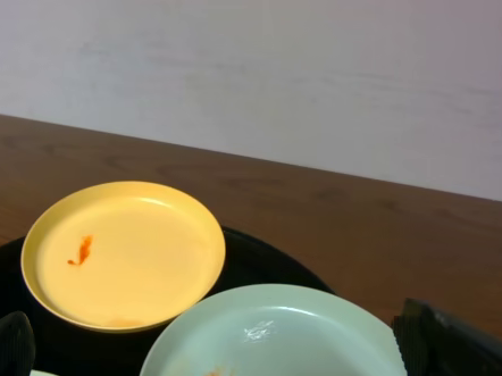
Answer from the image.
### If arms enter from the left and right edges of the photo and the nearer arm always does the grasp, should the right arm take the tray located at (98, 359)?
no

### If one arm comes in from the left edge of the photo and another from the right, which arm is nearer to the yellow plate located at (123, 253), right or left?
left

